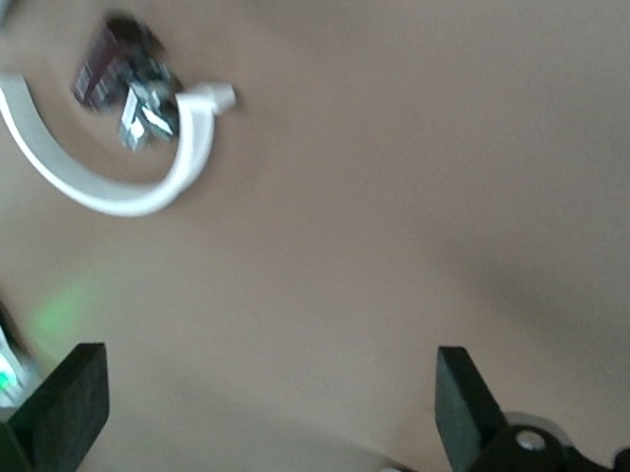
would 300 millimetres of forward travel leave the gripper short of the white curved clip
(yes/no) No.
If the end effector should aim straight at the white curved clip, what in-plane move is needed? Left 127 millimetres, up 17 millimetres.
